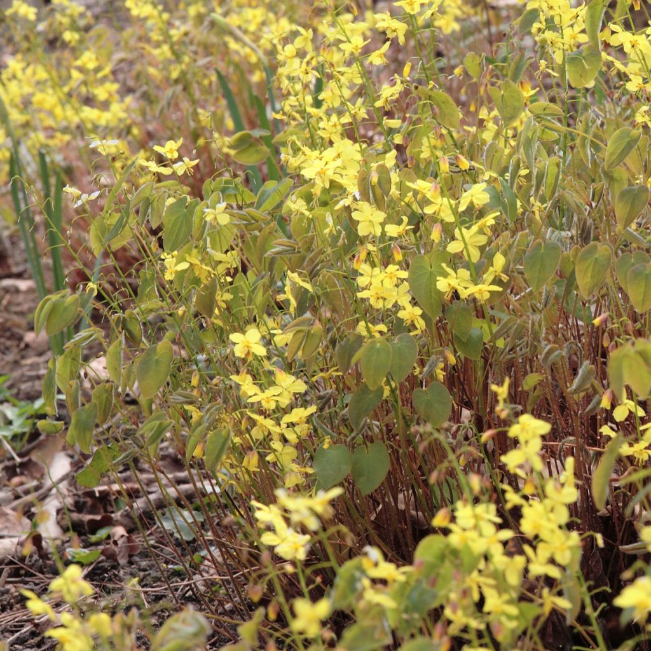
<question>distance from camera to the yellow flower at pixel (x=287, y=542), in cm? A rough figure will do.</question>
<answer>About 64 centimetres.</answer>
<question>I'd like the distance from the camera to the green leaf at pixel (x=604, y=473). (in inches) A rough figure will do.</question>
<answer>Approximately 25 inches.</answer>
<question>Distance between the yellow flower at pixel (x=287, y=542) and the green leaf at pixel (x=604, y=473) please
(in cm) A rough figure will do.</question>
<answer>Roughly 15 centimetres.</answer>
